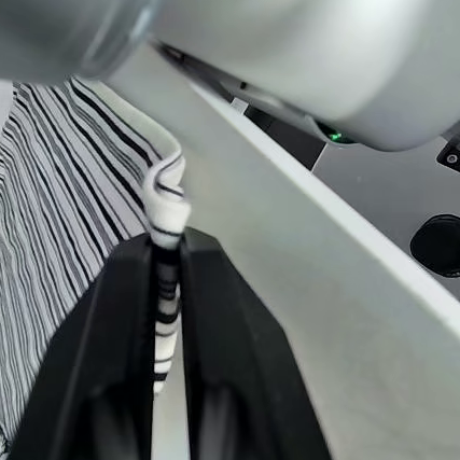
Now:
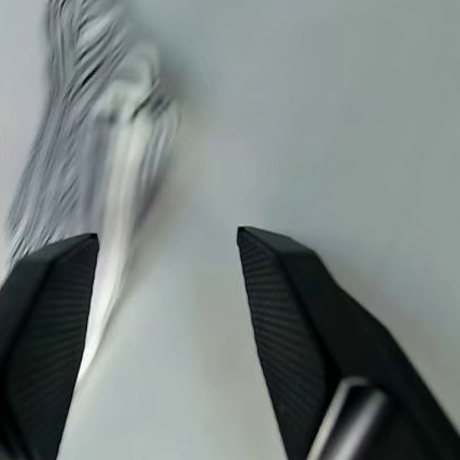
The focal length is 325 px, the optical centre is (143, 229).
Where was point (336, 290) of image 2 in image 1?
on the gripper
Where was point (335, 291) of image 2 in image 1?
on the gripper
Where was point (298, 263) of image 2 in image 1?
on the gripper
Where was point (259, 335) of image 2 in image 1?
on the gripper
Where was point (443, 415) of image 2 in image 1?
on the gripper
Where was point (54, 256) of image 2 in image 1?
on the gripper
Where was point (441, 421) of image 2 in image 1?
on the gripper
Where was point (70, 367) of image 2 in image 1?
on the gripper
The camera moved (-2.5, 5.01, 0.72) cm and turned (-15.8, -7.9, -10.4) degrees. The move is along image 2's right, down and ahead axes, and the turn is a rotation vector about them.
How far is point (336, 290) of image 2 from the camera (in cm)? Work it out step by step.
Same point in image 1: it moves with the camera, so can't triangulate
Depth by eye ~ 6.1 cm
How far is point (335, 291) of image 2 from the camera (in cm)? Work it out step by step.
Same point in image 1: it moves with the camera, so can't triangulate
Depth by eye ~ 6.1 cm
